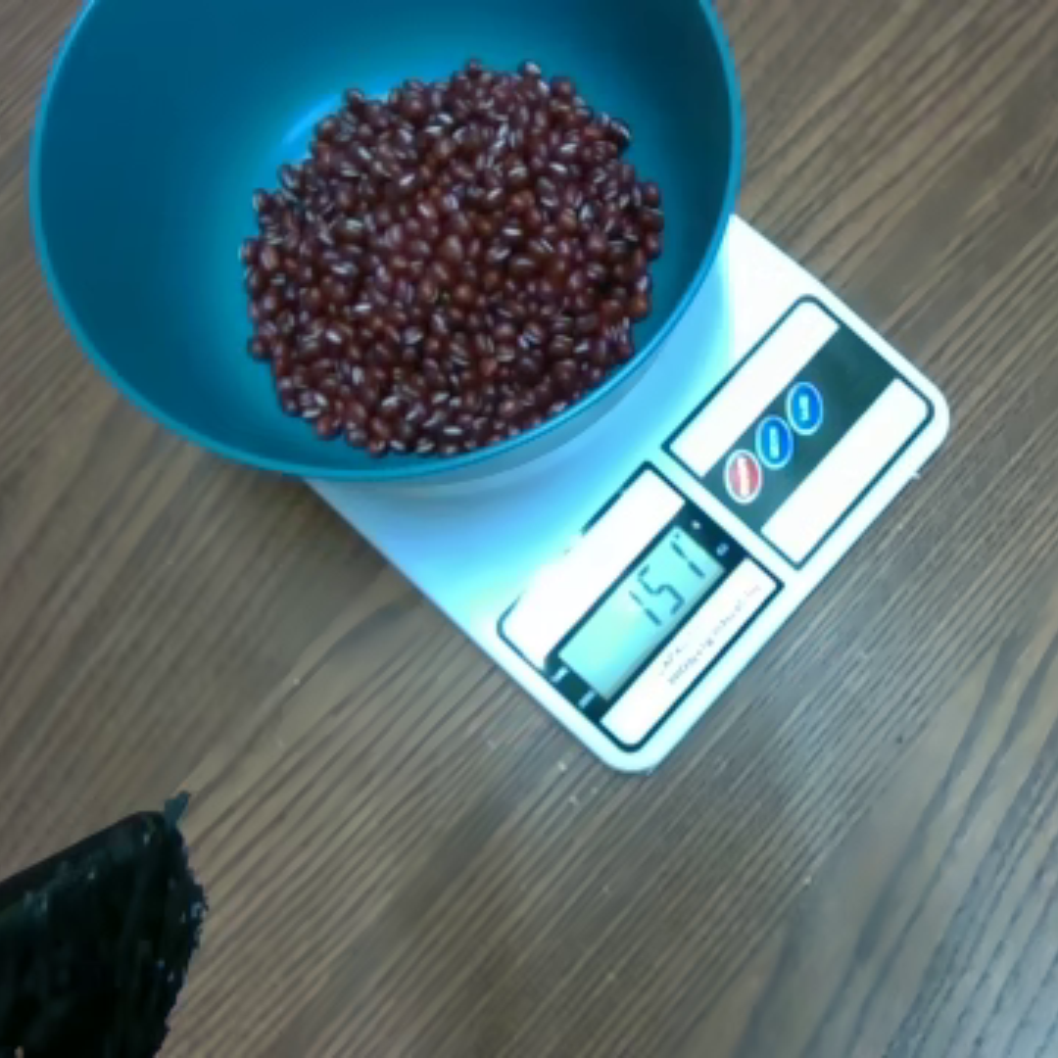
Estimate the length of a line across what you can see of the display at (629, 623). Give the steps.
Real size ≈ 5.2 cm
Edges: (582, 676), (700, 545)
Apparent size = √((700 - 582)² + (676 - 545)²) = 176 px
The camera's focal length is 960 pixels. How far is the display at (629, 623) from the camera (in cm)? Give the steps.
Distance = focal length · real size / apparent size = 960 · 5.2 / 176 = 28.4 cm
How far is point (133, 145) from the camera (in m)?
0.25
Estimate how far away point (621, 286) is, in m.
0.27
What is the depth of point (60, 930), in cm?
7.6
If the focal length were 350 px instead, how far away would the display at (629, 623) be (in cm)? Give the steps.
Distance = focal length · real size / apparent size = 350 · 5.2 / 176 = 10.3 cm
